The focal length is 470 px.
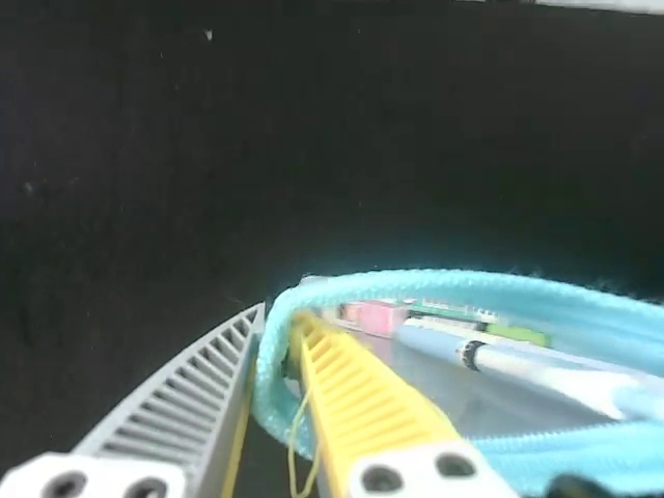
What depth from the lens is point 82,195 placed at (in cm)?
33.4

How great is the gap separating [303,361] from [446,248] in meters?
0.237

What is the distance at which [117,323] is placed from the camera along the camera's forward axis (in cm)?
32.6

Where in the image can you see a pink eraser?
[374, 312]

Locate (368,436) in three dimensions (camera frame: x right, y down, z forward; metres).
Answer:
(0.007, 0.036, 0.089)

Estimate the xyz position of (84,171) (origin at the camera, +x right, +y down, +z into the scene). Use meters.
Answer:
(-0.177, -0.052, 0.336)

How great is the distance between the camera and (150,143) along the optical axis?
1.114ft

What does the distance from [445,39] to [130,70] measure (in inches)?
9.33

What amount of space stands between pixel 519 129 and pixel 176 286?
10.73 inches

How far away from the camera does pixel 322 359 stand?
0.115 m

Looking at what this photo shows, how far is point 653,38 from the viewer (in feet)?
1.181

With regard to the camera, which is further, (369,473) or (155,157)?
(155,157)

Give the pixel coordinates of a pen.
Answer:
[498,359]

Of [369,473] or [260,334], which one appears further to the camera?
[260,334]

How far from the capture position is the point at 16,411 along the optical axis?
0.318 meters

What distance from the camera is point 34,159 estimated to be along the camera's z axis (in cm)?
33.6

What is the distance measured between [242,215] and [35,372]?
0.176 m

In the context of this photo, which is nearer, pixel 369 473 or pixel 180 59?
pixel 369 473

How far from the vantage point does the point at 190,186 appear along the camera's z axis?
336mm
